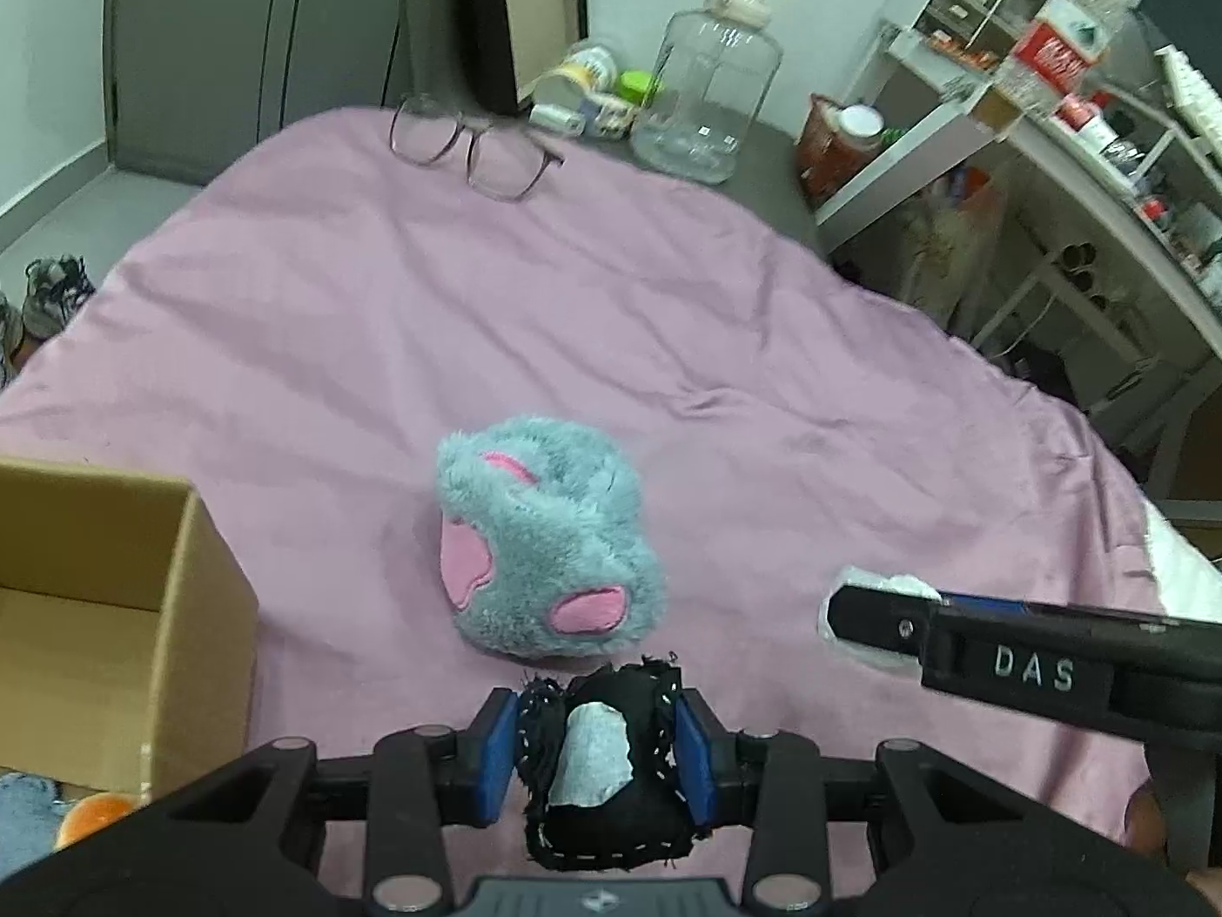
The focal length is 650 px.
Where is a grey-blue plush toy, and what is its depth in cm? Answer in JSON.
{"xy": [549, 543], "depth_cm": 20.6}
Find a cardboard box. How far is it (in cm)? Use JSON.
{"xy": [83, 613], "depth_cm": 18.8}
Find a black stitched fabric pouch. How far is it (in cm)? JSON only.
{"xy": [606, 787], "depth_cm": 12.8}
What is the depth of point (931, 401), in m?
0.42
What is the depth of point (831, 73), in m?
0.71
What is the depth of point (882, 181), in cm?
52.7
